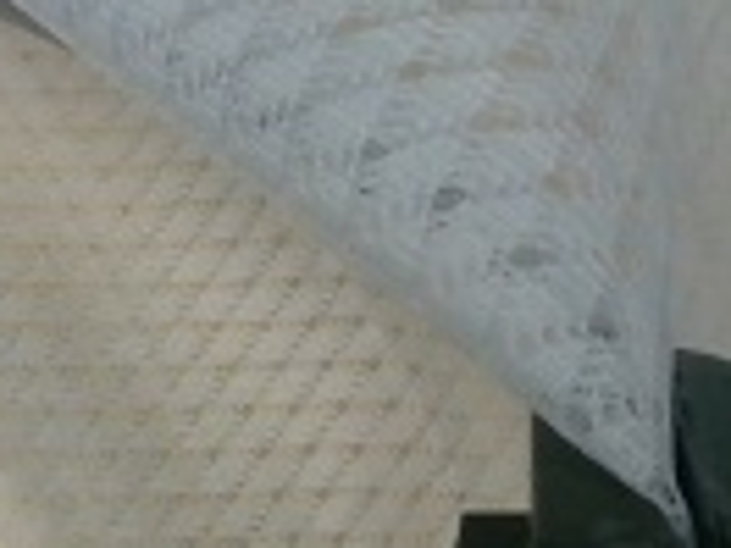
Estimate how far from the lens the point at <229, 495> is. Roughly is fine. Say it as you would aloud.
=> seventeen centimetres
Estimate how far from the lens the point at <418, 545> is. Roughly is fine. Say it as you would aloud.
=> seventeen centimetres
Estimate how far from the lens the point at <13, 240> is. Roughly is fine. Say it as you would aloud.
=> nineteen centimetres
